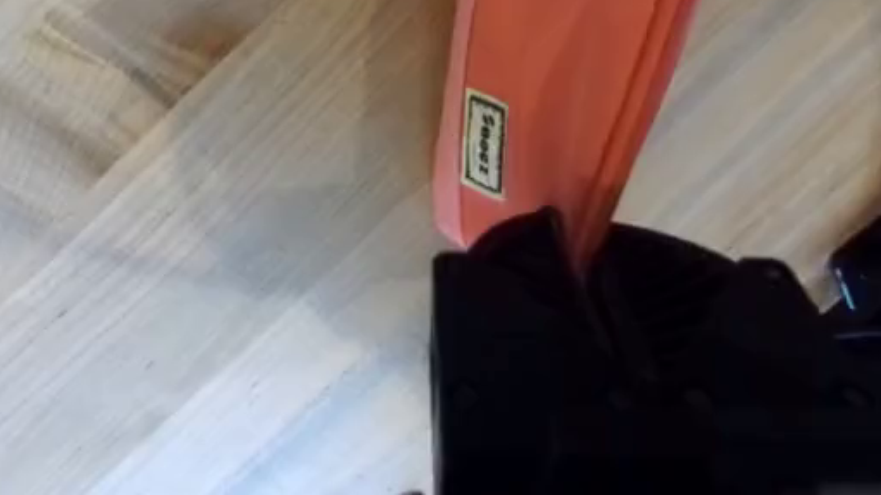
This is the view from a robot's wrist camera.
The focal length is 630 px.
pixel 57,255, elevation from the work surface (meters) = 0.000
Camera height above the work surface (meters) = 0.225
